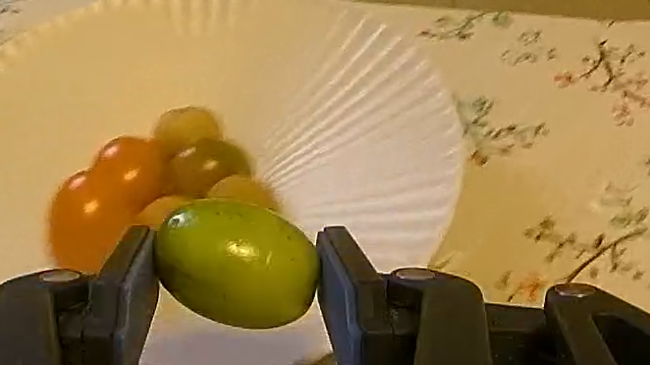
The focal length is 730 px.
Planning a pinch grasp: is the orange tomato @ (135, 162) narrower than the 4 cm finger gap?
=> yes
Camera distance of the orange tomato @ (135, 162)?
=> 26.3 cm
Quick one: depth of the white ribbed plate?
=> 28.8 cm
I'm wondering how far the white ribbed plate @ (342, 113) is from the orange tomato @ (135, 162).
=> 8.4 cm
